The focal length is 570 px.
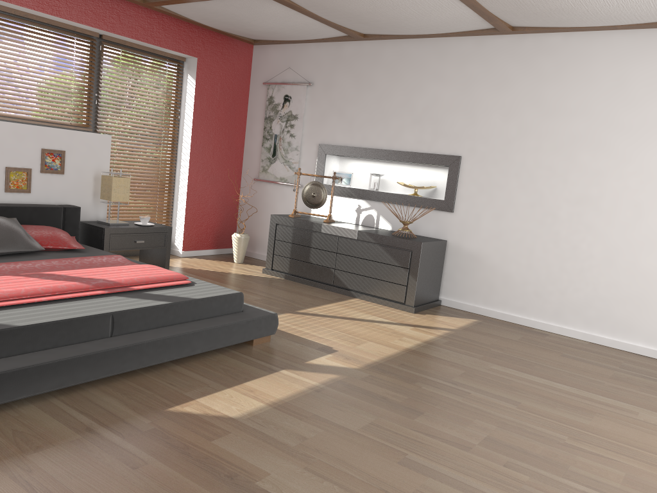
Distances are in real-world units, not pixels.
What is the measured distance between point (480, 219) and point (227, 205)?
2.98 meters

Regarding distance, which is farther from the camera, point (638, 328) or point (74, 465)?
point (638, 328)

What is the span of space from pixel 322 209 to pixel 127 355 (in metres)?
3.56

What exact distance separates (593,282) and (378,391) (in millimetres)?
2428

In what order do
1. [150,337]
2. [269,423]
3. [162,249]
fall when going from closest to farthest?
1. [269,423]
2. [150,337]
3. [162,249]

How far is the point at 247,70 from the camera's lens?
21.3 ft

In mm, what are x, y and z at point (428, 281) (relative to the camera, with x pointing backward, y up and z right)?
(-4981, -306, 873)

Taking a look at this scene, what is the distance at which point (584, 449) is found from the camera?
259 cm

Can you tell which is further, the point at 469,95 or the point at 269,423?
the point at 469,95

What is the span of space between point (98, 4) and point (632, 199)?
185 inches

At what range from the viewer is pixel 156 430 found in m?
2.31

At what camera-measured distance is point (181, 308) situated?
3148mm

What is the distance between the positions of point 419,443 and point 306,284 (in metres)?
3.10

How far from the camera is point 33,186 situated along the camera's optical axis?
4.66m

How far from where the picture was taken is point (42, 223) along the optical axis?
4591mm

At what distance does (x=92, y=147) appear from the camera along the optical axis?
5022 millimetres

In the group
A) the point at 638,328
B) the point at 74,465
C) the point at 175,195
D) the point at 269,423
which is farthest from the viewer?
the point at 175,195

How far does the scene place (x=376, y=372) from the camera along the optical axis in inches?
129

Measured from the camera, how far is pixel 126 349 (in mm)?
2717

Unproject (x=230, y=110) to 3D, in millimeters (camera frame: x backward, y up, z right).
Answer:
(-6385, 1523, -1105)

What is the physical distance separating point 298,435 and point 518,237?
312 centimetres

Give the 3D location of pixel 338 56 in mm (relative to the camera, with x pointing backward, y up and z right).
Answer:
(-5834, 1950, 102)

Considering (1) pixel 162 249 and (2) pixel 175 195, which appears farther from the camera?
(2) pixel 175 195
